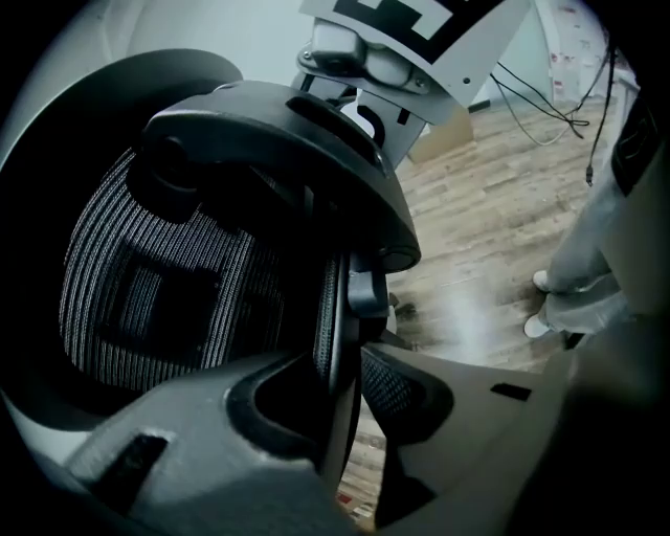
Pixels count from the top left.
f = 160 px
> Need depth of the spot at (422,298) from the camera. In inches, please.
approx. 35.8 in
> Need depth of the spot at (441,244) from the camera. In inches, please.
approx. 37.3 in
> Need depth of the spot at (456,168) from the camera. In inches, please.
approx. 40.6 in
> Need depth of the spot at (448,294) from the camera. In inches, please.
approx. 32.1 in
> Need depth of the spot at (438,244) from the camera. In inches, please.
approx. 37.9 in
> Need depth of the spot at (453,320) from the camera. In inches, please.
approx. 29.2 in
